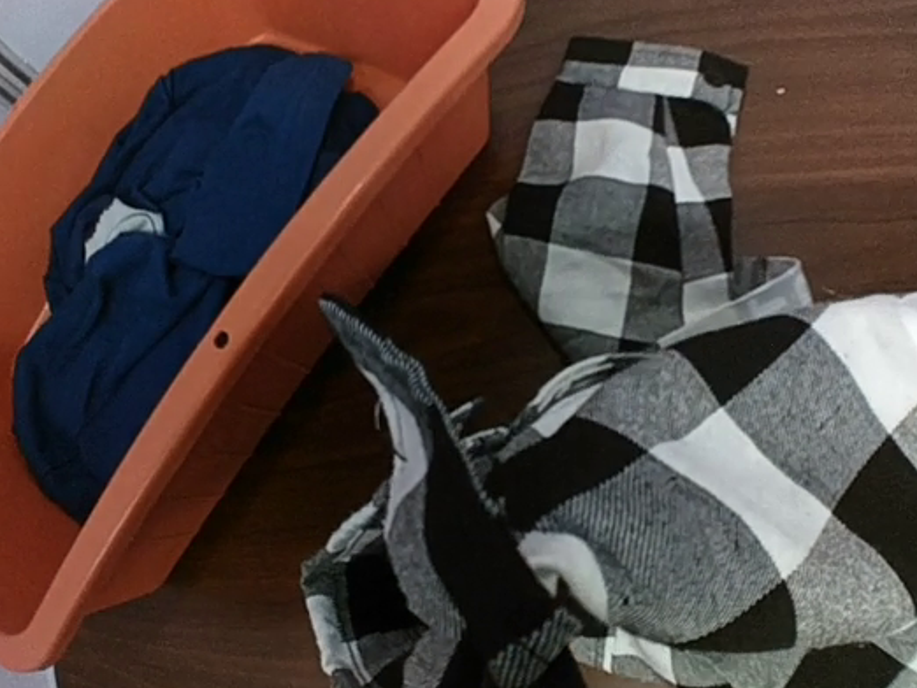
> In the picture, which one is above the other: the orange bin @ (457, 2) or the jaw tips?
The orange bin @ (457, 2) appears above the jaw tips in the picture.
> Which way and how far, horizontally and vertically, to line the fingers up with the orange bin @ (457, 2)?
2 centimetres left and 12 centimetres up.
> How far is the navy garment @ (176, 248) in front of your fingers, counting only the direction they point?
Something like 19 centimetres.
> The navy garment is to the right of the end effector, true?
No
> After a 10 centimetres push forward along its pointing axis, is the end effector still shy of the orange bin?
Yes
